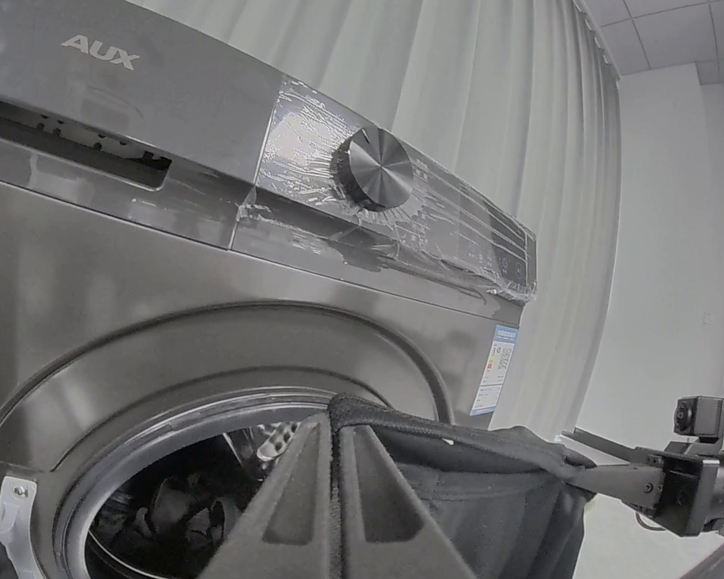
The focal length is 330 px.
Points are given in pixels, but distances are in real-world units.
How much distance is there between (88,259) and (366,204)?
17.3 centimetres

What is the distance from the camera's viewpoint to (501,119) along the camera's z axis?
0.996m

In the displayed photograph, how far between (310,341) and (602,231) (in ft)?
7.187

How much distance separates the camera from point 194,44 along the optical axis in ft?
0.465

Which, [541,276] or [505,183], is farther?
[541,276]

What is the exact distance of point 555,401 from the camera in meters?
1.715

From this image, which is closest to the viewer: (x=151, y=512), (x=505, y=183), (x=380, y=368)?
(x=380, y=368)

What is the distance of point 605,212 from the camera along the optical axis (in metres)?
1.773

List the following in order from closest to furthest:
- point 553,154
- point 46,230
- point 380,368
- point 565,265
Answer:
point 46,230, point 380,368, point 553,154, point 565,265

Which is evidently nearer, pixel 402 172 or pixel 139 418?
pixel 139 418

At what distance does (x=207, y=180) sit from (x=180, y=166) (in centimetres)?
1.7

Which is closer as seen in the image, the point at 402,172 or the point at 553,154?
the point at 402,172

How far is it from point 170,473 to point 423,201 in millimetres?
549

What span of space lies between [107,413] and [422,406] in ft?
0.904

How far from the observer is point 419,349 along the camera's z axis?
0.969 ft

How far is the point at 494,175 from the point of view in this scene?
1.001m

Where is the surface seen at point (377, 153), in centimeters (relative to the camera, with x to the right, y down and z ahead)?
(1.2, -9.4, 21.4)

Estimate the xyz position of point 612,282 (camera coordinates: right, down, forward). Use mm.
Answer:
(1782, 1, 2008)

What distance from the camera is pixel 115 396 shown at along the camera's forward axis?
16.1 cm

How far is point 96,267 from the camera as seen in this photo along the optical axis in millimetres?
137

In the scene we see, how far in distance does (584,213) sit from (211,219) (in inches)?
75.33

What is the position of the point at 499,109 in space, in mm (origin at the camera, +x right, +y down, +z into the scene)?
(492, -607, 982)

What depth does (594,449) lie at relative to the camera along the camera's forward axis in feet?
6.337
